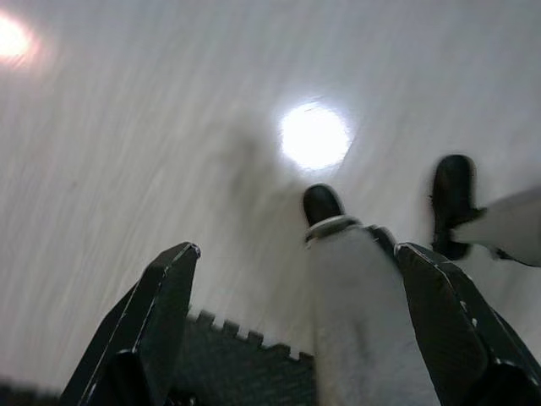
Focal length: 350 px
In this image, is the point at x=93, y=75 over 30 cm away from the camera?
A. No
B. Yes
B

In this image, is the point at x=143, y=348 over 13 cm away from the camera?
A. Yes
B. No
B

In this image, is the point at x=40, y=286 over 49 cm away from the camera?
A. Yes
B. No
A

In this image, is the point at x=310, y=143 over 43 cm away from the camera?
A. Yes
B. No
A

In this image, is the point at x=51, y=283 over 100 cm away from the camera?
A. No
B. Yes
A

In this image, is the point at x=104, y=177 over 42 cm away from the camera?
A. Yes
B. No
A

